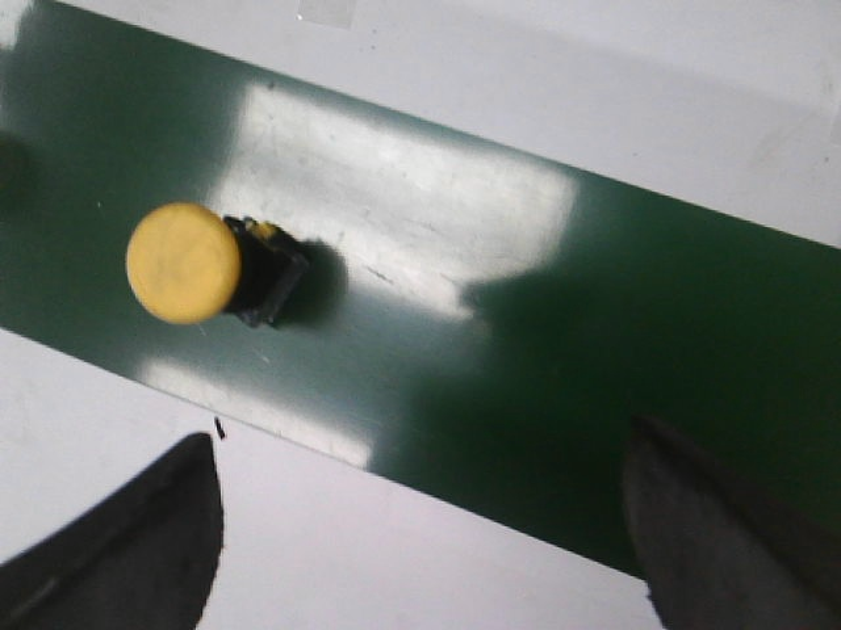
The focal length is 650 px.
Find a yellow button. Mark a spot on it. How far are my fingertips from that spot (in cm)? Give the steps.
Where the fingertips would meet: at (432, 477), depth ~ 11.7 cm
Yellow button: at (181, 256), depth ~ 20.6 cm
Forward = object depth - fingertip depth = 20.6 - 11.7 = 8.9 cm
Right of the fingertips ~ -7.7 cm
Down from the fingertips ~ -4.6 cm
Total distance = sqrt(forward**2 + right**2 + down**2) = sqrt(8.9**2 + (-7.7)**2 + (-4.6)**2) = 12.6 cm
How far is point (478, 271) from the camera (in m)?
0.268
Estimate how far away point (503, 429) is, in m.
0.266
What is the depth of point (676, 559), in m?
0.095
